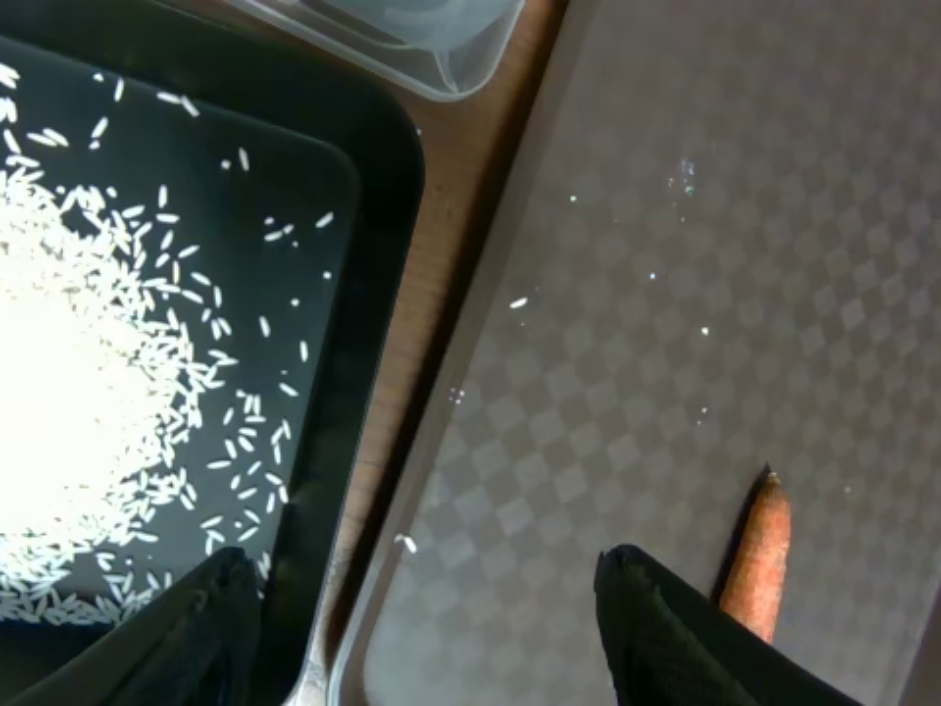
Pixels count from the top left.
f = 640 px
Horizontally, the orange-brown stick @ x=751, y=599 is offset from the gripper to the right.
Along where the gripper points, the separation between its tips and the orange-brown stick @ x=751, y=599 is 11.2 cm.
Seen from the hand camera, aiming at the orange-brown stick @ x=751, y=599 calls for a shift down.
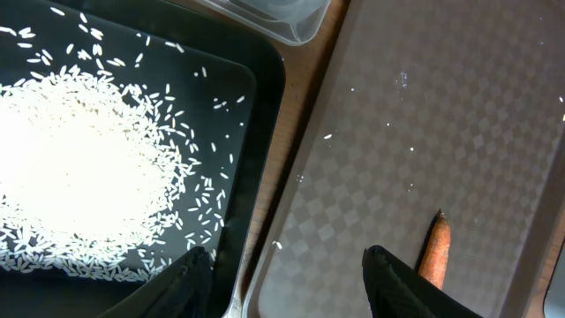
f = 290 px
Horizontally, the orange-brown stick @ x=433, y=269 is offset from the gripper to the right.
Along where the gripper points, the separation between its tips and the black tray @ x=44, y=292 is 5.0 cm.
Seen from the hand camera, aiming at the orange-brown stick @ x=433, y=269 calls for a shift down.
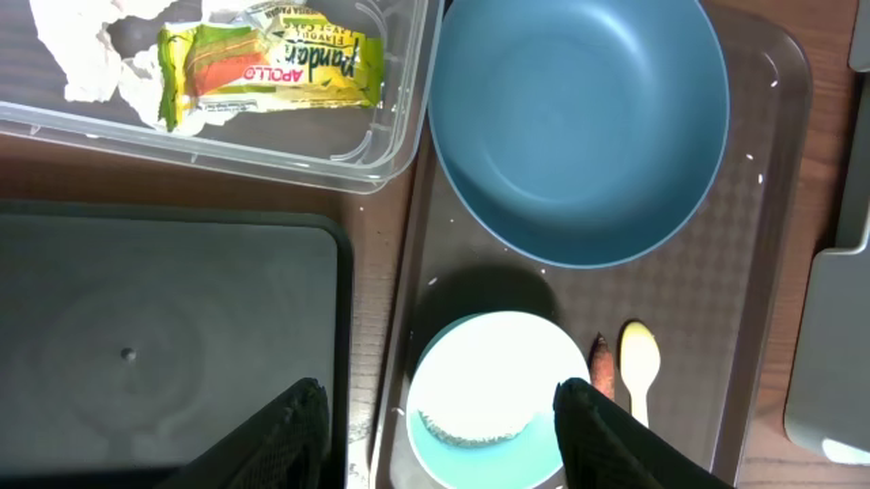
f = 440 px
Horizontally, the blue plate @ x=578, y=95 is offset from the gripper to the right.
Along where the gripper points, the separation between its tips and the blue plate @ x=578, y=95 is 26.1 cm.
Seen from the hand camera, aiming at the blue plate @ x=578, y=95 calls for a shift up.
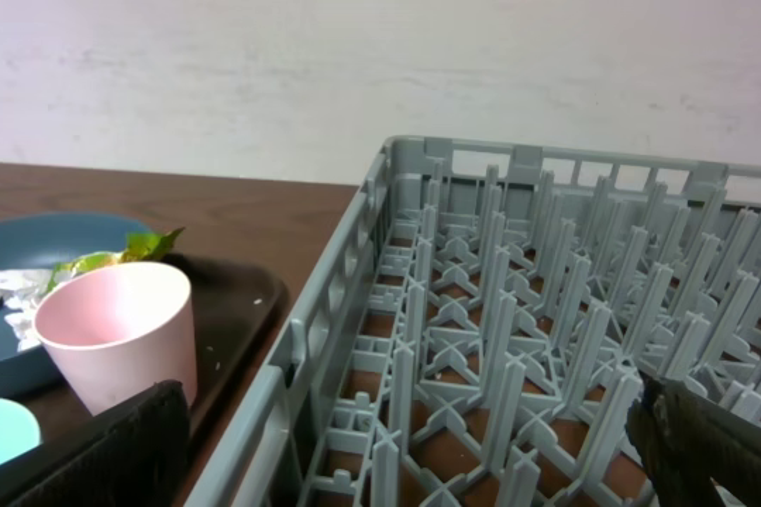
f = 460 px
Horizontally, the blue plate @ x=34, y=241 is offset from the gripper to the left.
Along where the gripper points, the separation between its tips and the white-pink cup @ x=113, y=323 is 15.8 cm.
